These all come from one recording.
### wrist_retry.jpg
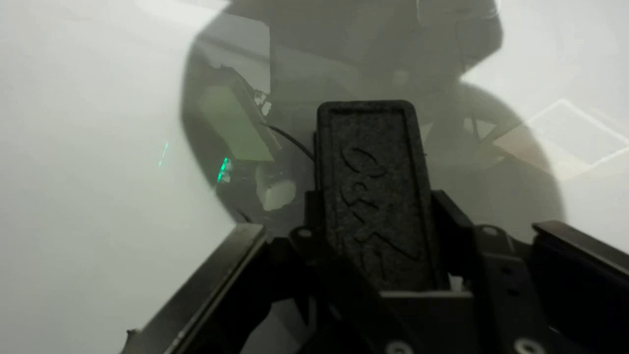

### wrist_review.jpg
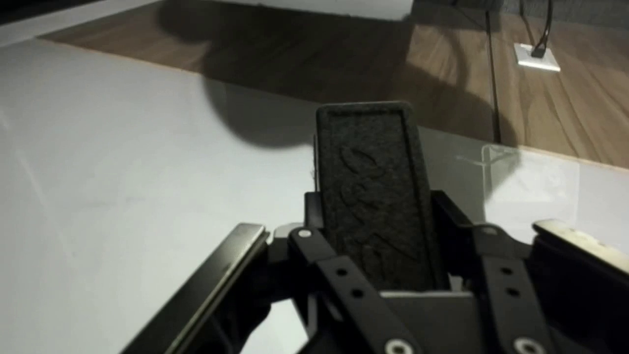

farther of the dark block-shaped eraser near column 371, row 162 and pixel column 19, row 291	Pixel column 19, row 291.
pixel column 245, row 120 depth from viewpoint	53.4 cm.
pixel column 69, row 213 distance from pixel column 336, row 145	34.1 cm.
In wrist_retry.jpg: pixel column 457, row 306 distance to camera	9.2 cm.
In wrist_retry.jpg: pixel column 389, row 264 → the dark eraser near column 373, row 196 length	3.0 cm.
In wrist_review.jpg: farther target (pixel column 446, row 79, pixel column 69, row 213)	Pixel column 446, row 79.
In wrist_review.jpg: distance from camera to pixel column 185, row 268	32.8 cm.
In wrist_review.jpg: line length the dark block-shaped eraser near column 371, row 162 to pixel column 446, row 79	58.7 cm.
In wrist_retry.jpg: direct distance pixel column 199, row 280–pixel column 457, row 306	6.8 cm.
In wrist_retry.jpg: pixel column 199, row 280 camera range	9.7 cm.
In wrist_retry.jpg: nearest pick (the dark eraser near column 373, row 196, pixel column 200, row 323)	Pixel column 200, row 323.
